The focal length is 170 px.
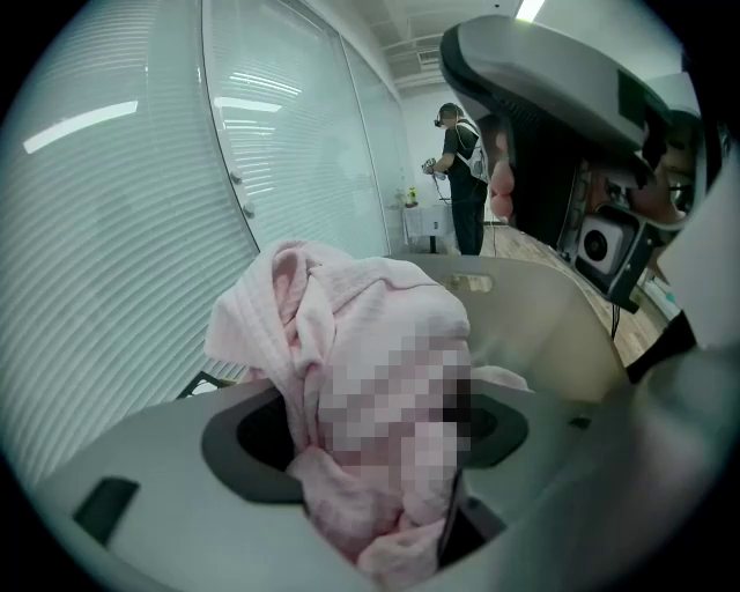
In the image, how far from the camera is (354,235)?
91.4 centimetres

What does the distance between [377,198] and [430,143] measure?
229.3 centimetres

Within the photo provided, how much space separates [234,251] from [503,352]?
65.6cm

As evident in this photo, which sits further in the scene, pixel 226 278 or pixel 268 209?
pixel 268 209

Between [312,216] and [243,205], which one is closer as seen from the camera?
[243,205]

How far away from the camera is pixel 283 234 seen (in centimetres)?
50.6

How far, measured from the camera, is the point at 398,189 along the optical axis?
5.533 feet

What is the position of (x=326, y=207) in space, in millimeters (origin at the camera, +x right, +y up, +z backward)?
(-187, 361, -692)

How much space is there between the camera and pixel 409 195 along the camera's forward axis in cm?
202.8

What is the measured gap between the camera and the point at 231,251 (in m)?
0.369

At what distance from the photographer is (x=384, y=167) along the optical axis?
1.306 meters

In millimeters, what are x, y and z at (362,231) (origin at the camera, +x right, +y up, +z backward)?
(-47, 354, -996)

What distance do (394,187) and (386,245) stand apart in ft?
2.279

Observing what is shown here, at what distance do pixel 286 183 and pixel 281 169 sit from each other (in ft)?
0.161

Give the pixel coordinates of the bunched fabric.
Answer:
(348,300)

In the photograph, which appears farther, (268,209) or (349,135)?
(349,135)

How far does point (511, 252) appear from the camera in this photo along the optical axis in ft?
6.064

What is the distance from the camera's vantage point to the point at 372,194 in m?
1.116
